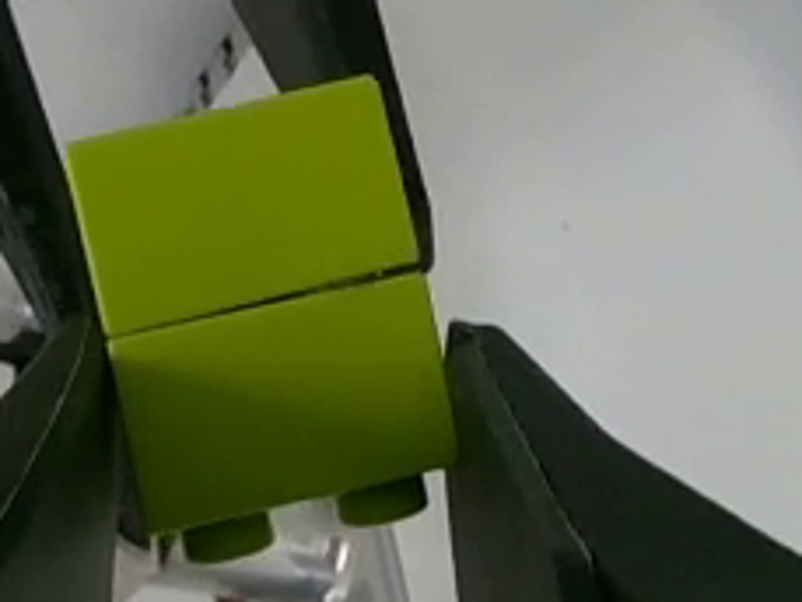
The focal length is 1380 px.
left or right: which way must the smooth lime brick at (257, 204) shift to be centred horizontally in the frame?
Right.

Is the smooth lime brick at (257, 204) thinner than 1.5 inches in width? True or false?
True.

